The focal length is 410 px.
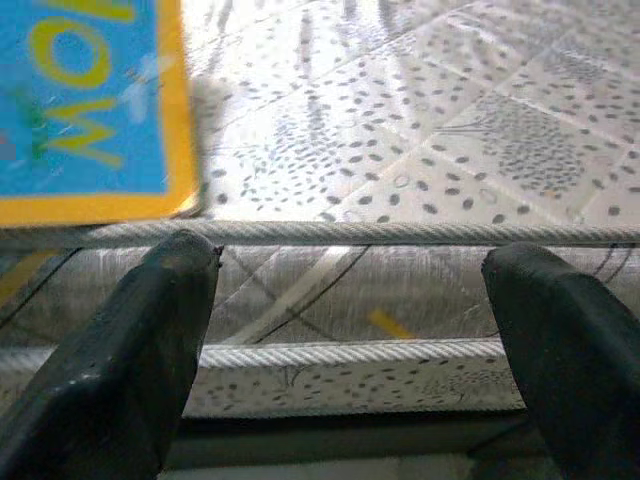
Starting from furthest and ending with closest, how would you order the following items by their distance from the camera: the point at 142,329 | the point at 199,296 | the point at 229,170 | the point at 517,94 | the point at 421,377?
the point at 517,94 → the point at 421,377 → the point at 229,170 → the point at 199,296 → the point at 142,329

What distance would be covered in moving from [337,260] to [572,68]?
11.12 inches

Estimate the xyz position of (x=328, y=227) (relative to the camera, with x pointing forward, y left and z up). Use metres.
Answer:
(0.205, -0.004, 0.004)

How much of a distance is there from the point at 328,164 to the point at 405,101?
9.1 cm

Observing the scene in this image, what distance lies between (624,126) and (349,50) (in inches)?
8.24

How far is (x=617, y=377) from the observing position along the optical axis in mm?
59

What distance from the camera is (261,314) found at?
212 millimetres

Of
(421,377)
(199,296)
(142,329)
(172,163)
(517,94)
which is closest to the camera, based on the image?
(142,329)

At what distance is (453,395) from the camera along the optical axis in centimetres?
31.1

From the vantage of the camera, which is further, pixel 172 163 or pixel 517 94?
pixel 517 94

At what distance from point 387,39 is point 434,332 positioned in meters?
0.252

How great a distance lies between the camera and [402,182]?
0.769 feet

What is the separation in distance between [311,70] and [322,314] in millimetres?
191

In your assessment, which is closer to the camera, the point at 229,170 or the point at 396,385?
the point at 229,170

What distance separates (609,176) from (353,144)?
16.0cm

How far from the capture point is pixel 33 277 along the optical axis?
190mm

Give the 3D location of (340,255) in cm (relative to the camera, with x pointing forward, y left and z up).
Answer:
(20.5, -1.0, -1.0)

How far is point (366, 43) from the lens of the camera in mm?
340

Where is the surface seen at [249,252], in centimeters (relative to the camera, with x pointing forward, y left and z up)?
(20.1, 3.5, -0.8)

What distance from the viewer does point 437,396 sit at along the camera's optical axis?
1.024ft

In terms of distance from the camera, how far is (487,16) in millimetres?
392

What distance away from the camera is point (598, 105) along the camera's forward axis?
0.300m

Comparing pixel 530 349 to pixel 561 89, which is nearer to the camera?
pixel 530 349
